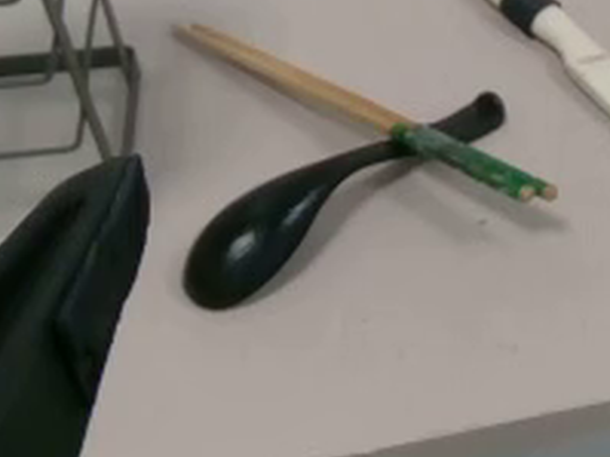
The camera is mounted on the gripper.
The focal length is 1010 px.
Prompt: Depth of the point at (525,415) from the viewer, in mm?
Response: The point at (525,415) sits 332 mm from the camera.

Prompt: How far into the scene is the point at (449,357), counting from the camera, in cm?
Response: The point at (449,357) has a depth from the camera of 35.5 cm.

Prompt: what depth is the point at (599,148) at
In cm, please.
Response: The point at (599,148) sits 42.8 cm from the camera.

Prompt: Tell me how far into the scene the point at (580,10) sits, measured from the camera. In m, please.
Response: The point at (580,10) has a depth from the camera of 0.510 m.

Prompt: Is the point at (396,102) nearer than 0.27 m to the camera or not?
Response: nope

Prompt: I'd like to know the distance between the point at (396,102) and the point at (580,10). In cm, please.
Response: As the crow flies, the point at (396,102) to the point at (580,10) is 12.2 cm.

